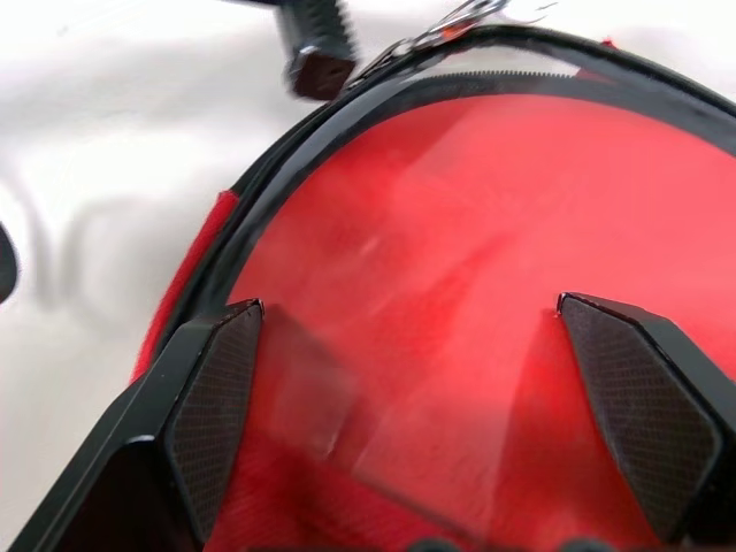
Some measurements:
Query: What's the z-distance of point (556, 254) from the camera?
Result: About 115 millimeters.
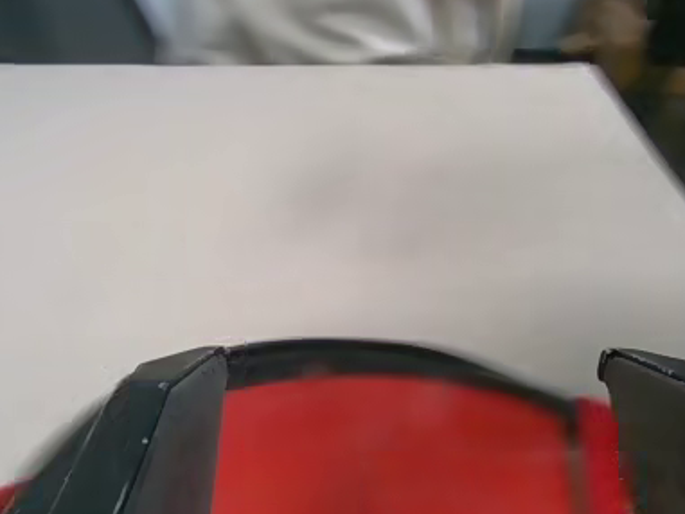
Query: What's the z-distance of point (62, 491) from the camera?
Result: About 62 millimeters.
